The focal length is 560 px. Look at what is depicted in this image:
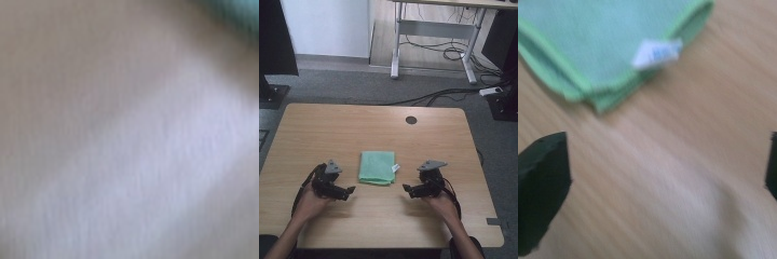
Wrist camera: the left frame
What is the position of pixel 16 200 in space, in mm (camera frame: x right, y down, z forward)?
(-25, 16, 128)

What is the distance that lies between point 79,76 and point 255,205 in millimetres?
53

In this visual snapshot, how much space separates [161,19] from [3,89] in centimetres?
4.5

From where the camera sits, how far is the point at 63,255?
122mm

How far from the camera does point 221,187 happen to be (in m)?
0.129

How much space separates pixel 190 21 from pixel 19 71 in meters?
0.046

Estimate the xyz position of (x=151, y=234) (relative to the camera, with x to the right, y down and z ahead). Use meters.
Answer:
(0.005, 0.023, 0.124)

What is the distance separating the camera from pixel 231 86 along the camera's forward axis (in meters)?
0.140

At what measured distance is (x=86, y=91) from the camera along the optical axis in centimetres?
14.0

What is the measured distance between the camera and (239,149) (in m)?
0.133

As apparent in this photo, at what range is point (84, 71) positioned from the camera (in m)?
0.142

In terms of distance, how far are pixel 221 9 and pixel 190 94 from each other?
2.7 cm

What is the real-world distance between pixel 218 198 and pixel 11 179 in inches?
1.87

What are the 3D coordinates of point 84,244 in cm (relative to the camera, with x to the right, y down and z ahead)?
(-1.0, 2.5, 12.3)

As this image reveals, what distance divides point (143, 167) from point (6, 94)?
39 mm

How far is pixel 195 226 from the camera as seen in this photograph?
0.409ft

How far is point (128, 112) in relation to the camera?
13.7 cm

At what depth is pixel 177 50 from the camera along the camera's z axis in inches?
5.70
